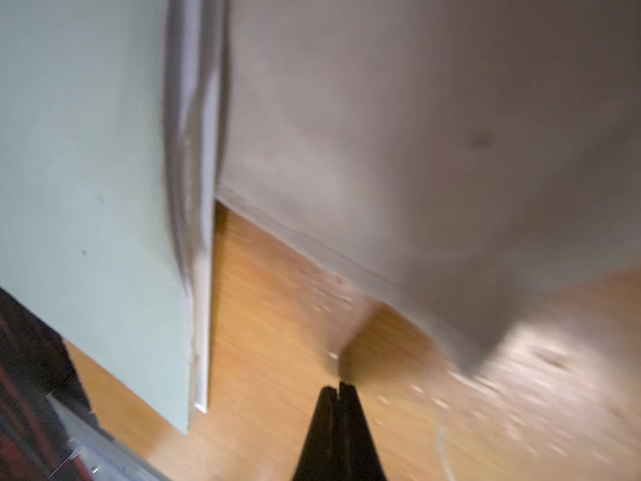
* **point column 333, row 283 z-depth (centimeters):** 7.7
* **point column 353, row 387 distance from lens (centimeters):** 8.9
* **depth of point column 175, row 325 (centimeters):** 11.4
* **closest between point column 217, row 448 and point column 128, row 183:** point column 128, row 183
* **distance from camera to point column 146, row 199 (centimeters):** 8.2
